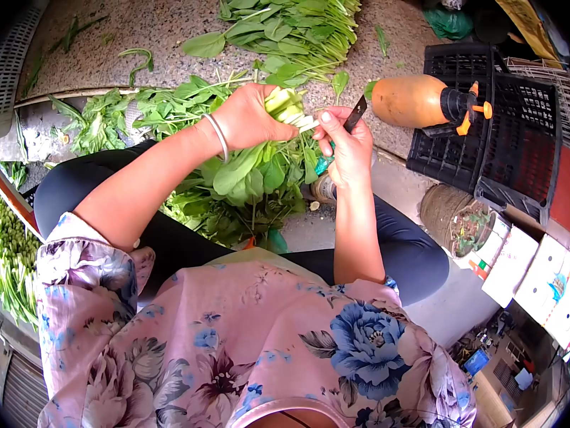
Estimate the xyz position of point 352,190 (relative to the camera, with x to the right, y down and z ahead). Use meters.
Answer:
(0.091, -0.032, 0.287)

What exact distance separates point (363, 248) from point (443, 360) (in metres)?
0.201

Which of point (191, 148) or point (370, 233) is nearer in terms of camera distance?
point (191, 148)

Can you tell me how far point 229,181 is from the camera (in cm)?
30.9

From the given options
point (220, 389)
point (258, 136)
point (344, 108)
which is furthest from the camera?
point (344, 108)

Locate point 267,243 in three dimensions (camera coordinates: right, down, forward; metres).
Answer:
(-0.044, 0.075, 0.550)

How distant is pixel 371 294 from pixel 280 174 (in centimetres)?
32.5

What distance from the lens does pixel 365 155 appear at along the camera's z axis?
0.267 meters

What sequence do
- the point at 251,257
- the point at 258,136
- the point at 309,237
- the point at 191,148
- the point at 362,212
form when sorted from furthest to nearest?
the point at 309,237 → the point at 251,257 → the point at 362,212 → the point at 258,136 → the point at 191,148

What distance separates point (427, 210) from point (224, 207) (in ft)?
2.720

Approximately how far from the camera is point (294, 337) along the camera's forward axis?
15.7 centimetres

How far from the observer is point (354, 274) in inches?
12.35

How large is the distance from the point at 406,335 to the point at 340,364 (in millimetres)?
67

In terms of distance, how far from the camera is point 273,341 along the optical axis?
0.145m

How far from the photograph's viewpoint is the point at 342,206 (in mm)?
311

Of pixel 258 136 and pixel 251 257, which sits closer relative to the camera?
pixel 258 136

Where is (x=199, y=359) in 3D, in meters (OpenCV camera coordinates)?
(-0.060, 0.101, 0.121)

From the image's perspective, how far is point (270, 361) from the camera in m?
0.124

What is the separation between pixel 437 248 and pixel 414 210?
1.918ft

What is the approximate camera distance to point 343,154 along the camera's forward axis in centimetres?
26.2

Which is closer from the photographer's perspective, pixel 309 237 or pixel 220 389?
pixel 220 389

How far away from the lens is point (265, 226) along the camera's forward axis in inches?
20.61

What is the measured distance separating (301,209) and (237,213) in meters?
0.211
